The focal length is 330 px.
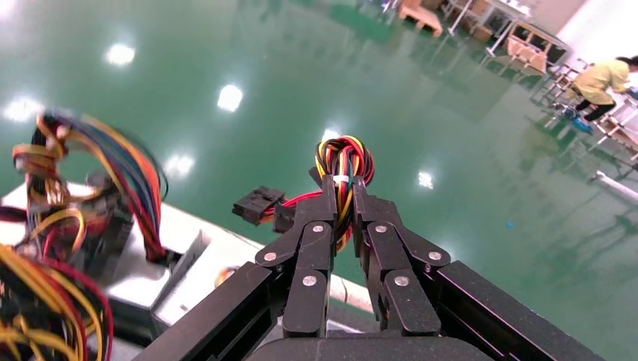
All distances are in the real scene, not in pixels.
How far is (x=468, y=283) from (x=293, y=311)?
0.159ft

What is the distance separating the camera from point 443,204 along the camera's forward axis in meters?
2.086

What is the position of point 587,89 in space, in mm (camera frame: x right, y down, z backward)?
(3123, -1106, -3814)

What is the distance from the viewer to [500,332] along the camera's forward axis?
79 millimetres

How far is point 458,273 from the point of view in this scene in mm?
94

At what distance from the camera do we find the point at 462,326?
3.57 inches

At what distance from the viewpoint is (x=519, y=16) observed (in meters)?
4.989

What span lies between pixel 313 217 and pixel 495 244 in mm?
2188

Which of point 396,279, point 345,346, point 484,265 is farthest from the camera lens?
point 484,265

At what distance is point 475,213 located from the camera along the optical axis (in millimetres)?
2146

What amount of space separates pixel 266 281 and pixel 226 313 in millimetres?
15

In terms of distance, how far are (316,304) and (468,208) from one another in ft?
7.525

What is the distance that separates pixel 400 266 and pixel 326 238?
26 mm

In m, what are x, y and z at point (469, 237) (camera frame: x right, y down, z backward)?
(0.891, 0.320, -1.961)

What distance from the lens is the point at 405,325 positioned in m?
0.074

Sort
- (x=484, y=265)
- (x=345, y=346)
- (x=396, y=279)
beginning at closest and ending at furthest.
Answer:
(x=345, y=346) → (x=396, y=279) → (x=484, y=265)

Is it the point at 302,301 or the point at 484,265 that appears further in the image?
the point at 484,265

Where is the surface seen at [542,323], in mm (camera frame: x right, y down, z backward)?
(52, 33, -76)

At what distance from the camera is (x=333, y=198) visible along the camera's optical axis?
0.136 meters

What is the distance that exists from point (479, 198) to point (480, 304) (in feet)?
8.035

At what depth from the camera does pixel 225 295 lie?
0.280 ft

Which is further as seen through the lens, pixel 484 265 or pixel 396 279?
pixel 484 265
